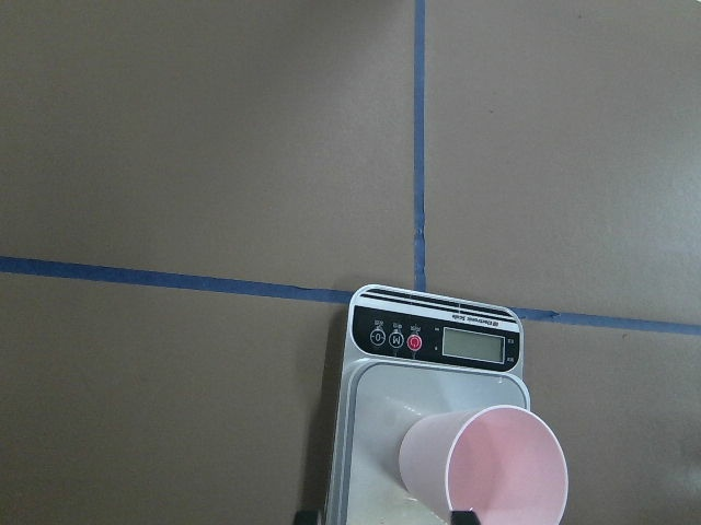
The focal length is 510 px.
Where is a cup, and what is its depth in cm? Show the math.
Pixel: (490, 462)
Endpoints: (400, 464), (565, 464)
Size in the image = 565 − 400 = 165 px
Real size ≈ 9.9 cm
Distance from the camera = focal length × real size / size in the image = 510 × 9.9 / 165 = 30.6 cm
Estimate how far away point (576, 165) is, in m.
0.491
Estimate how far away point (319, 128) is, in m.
0.410
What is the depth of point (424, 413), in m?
0.355
